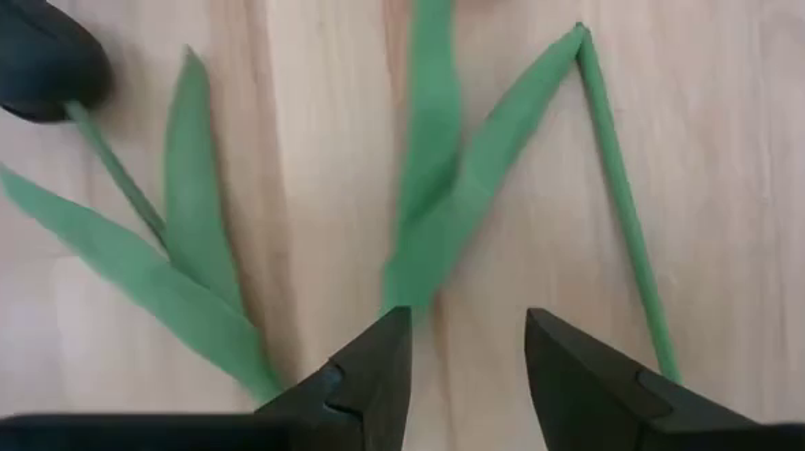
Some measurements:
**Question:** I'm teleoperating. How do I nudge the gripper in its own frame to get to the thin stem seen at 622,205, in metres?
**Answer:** Head 0.043 m right, 0.024 m up and 0.023 m forward.

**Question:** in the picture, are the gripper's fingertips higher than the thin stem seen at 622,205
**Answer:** No.

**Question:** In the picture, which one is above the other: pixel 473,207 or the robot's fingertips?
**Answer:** In the picture, pixel 473,207 is above the robot's fingertips.

